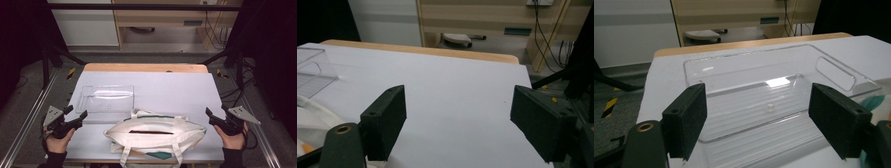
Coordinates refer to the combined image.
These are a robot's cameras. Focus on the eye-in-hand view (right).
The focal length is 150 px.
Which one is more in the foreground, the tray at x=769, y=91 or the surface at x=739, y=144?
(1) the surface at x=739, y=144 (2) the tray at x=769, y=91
1
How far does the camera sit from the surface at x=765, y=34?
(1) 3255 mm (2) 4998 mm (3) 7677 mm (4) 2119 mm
4
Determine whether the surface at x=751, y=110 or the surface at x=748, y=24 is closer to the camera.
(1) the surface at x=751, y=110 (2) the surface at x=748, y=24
1
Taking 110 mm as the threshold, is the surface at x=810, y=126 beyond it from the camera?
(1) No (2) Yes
2
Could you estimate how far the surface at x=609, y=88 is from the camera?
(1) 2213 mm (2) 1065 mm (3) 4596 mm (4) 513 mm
2
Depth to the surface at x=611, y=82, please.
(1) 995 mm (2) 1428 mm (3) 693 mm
1
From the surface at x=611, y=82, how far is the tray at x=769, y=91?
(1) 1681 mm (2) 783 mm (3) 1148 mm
3
